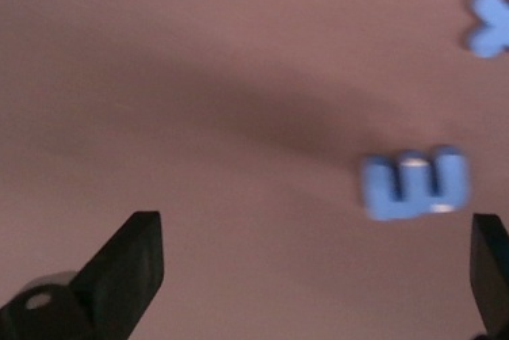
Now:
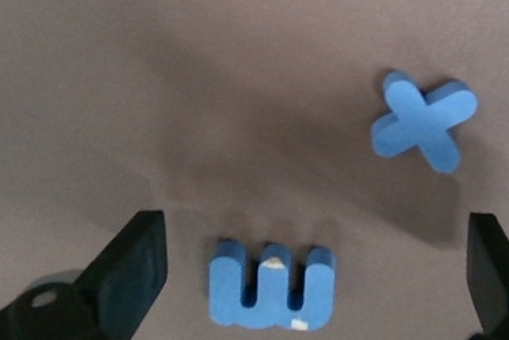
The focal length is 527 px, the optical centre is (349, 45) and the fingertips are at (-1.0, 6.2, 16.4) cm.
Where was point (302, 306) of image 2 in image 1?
[443, 193]
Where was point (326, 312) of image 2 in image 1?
[463, 192]
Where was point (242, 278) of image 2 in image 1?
[390, 179]
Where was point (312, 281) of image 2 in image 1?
[445, 171]
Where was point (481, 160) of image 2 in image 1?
out of view
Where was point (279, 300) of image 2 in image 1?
[424, 191]
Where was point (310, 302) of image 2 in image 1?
[449, 189]
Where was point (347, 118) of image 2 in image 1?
[446, 34]
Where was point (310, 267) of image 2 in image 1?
[441, 161]
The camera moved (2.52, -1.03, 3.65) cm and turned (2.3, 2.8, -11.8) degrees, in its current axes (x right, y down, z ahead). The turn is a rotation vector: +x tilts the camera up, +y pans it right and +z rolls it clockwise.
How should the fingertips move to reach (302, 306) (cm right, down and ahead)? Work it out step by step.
Same point in image 1: (443, 193)
Lens distortion: small
With the camera's turn undone = (443, 193) rotated by (-2.3, -2.8, 11.8) degrees = (383, 229)
Disparity in x = 383 - 302 = 81 px
Pixels from centre = 383 - 349 = 34 px
Depth = (focal length · move right - pixels from centre · move ahead) / disparity = (527 · 2.52 - 34 · 3.65) / 81 = (1328.04 - 124.1) / 81 = 1203.94 / 81 = 14.9 cm
Right of the camera = (x - centre x) · depth / focal length = (302 - 349) · 14.9 / 527 = -1.3 cm
Down from the camera = (y - centre y) · depth / focal length = (306 - 45) · 14.9 / 527 = 7.4 cm
From the fingertips = (right, down, depth) - fingertips = (-1.3, 7.4, 14.9) - (-1.0, 6.2, 16.4) = (-0.3, 1.2, -1.5) cm
Between the fingers? maybe
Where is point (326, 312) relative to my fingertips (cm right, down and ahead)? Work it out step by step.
Same point in image 1: (463, 192)
Lens distortion: small
With the camera's turn undone = (463, 192) rotated by (-2.3, -2.8, 11.8) degrees = (403, 231)
Disparity in y = 231 - 312 = -81 px
Pixels from centre = 231 - 45 = 186 px
Depth = (focal length · move down - pixels from centre · move ahead) / disparity = (527 · (-1.03) - 186 · 3.65) / (-81) = (-542.81 - 678.9) / (-81) = -1221.71 / (-81) = 15.1 cm
Right of the camera = (x - centre x) · depth / focal length = (326 - 349) · 15.1 / 527 = -0.7 cm
Down from the camera = (y - centre y) · depth / focal length = (312 - 45) · 15.1 / 527 = 7.7 cm
From the fingertips = (right, down, depth) - fingertips = (-0.7, 7.7, 15.1) - (-1.0, 6.2, 16.4) = (0.3, 1.5, -1.3) cm
Between the fingers? maybe
